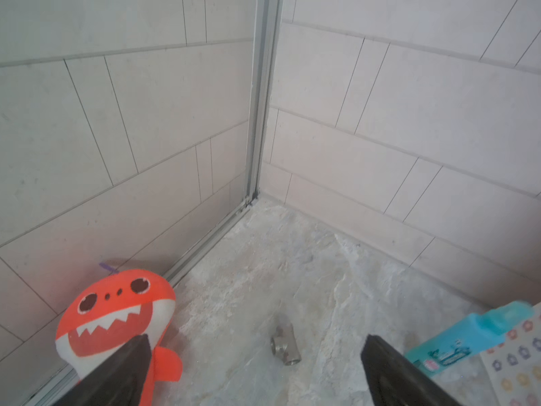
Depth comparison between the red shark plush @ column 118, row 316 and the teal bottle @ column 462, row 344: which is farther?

the teal bottle

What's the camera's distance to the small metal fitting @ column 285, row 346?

~302 mm

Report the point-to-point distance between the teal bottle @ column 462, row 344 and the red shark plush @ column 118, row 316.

~391 mm

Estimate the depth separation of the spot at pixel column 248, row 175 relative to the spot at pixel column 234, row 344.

~190 mm

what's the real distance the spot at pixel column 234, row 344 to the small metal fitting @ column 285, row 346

~72 mm

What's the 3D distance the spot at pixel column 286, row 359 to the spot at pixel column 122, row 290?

~223 mm

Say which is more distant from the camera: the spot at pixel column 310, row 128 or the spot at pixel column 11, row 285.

the spot at pixel column 310, row 128

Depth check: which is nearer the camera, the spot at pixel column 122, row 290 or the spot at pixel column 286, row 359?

the spot at pixel column 122, row 290

